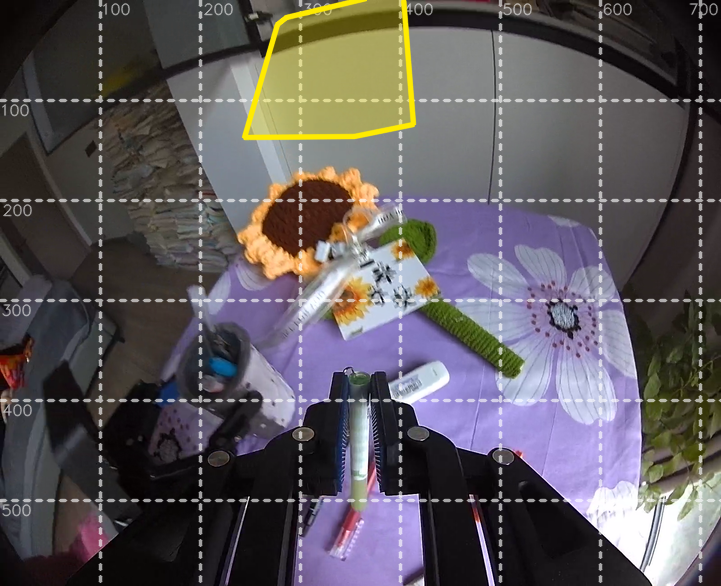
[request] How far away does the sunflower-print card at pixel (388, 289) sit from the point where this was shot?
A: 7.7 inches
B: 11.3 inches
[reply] B
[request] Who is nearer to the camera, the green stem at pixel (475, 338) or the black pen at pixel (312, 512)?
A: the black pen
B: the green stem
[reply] A
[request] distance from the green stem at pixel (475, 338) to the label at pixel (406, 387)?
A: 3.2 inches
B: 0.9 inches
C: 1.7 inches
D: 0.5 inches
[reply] A
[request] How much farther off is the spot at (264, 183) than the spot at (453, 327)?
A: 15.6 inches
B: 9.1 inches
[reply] A
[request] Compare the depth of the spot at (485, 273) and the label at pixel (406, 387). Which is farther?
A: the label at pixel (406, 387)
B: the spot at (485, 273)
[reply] B
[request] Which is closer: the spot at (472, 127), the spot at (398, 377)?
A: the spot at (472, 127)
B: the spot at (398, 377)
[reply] B
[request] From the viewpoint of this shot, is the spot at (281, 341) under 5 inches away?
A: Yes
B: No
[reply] B
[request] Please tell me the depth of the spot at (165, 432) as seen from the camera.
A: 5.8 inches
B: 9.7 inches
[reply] B
